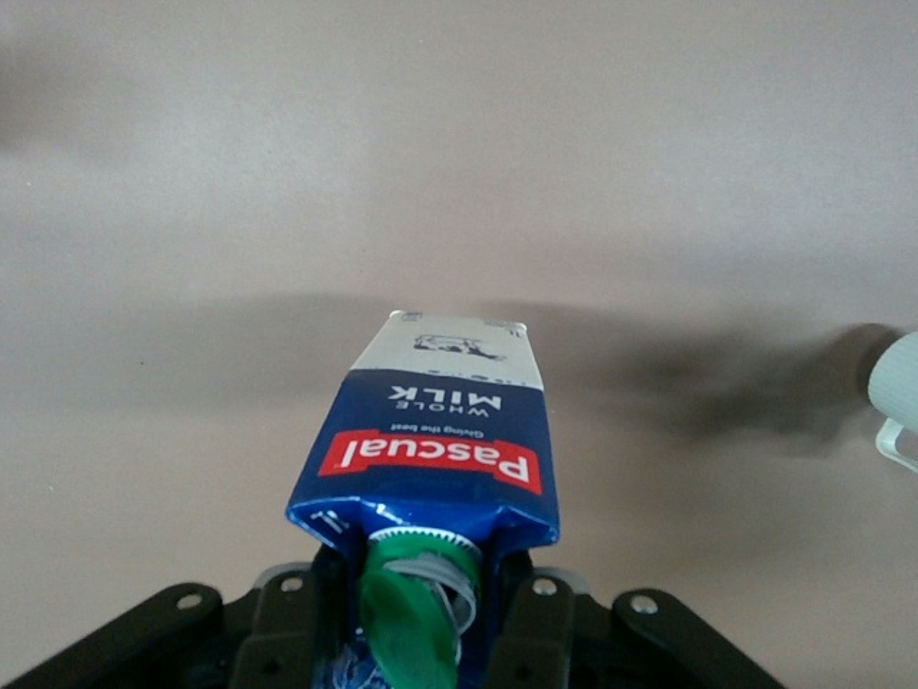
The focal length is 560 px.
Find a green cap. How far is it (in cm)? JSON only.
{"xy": [406, 623], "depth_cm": 11.9}
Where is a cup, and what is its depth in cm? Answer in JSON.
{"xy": [894, 376], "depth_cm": 43.0}
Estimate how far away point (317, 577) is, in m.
0.122
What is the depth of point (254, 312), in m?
0.457
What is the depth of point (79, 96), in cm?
41.7
